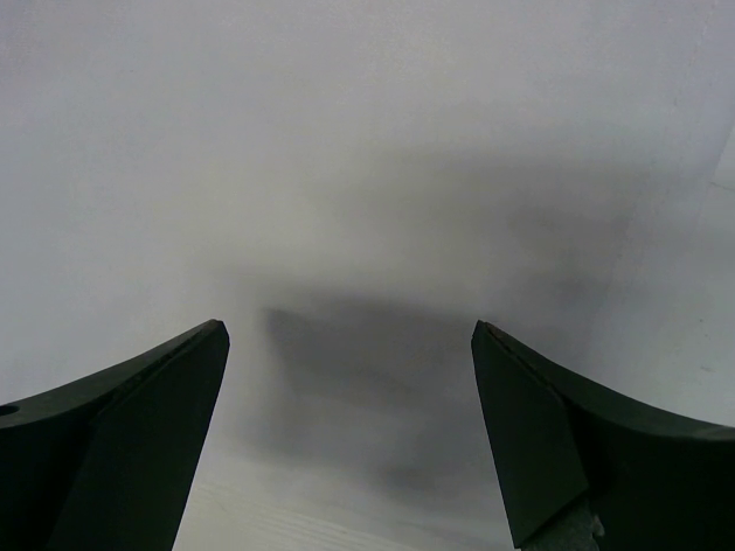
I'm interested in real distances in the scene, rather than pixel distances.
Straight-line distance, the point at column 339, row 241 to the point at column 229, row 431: 10.1 cm.
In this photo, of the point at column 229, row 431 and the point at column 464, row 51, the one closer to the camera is the point at column 464, row 51.
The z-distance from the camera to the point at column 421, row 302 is 15.8 cm.
